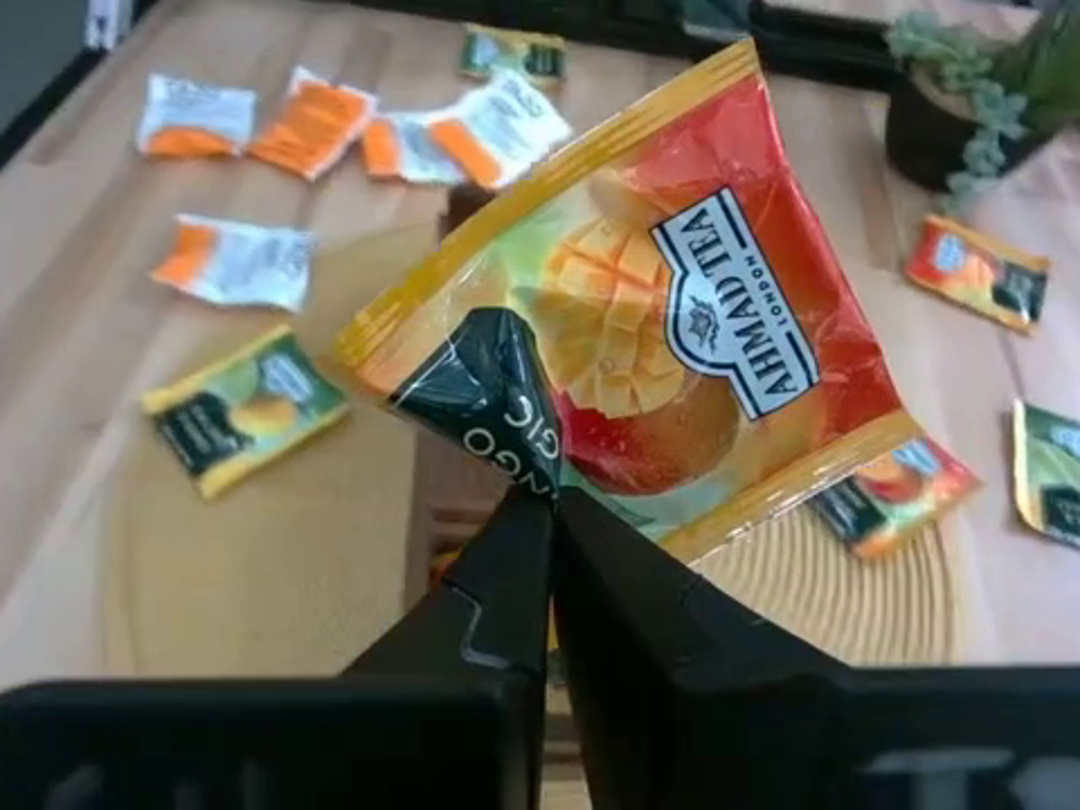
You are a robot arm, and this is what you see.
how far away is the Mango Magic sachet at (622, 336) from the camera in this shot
10.8 centimeters
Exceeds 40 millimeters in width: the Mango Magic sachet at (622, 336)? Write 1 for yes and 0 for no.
1
